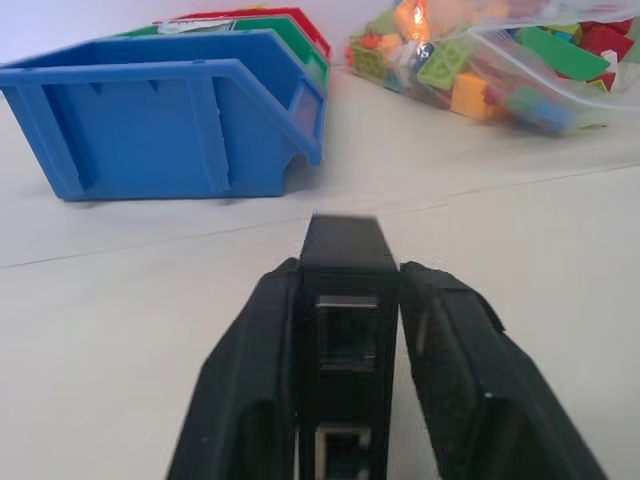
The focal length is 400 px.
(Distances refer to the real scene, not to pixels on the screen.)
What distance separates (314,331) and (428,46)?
38.4 cm

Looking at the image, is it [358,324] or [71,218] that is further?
[71,218]

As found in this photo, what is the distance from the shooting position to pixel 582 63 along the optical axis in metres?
0.286

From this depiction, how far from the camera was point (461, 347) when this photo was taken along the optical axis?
0.062 metres

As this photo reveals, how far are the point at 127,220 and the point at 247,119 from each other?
0.095 m

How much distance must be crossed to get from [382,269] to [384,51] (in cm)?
44.9

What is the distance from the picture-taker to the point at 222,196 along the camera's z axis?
0.245 m

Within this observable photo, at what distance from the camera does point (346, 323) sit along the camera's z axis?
82 millimetres

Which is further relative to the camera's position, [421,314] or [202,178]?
[202,178]

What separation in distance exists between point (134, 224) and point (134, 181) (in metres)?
0.030

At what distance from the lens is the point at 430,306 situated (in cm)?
7.5

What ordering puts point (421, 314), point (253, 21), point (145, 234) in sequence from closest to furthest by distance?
point (421, 314) < point (145, 234) < point (253, 21)

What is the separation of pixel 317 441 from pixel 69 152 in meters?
0.221

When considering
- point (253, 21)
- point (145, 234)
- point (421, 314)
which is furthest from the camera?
point (253, 21)

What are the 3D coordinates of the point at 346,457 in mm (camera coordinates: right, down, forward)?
(6, 48, 87)

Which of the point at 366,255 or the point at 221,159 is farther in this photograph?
the point at 221,159

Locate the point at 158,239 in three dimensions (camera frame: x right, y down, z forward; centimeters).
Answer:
(-8.9, -0.1, 21.6)

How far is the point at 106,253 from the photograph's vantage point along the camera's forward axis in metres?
0.207

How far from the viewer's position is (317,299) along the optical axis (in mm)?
81

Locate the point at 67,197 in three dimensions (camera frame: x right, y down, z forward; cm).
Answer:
(-16.1, -2.8, 24.8)

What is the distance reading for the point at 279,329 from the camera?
6.8cm

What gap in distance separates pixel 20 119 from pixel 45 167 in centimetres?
2.9

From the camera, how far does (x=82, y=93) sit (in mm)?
209
